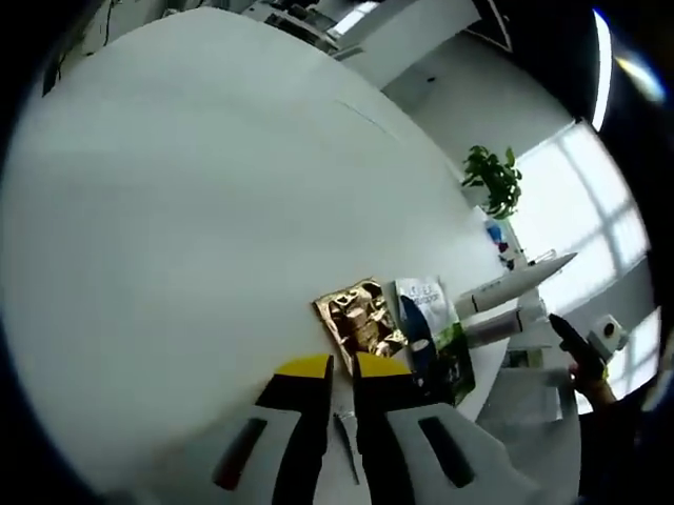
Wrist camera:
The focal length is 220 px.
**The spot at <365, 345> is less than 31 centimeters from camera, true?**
yes

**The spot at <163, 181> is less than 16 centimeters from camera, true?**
yes

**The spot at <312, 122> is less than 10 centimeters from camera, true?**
no

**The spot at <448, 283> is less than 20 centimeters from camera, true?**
no

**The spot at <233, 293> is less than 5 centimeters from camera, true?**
no

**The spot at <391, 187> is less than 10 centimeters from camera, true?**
no

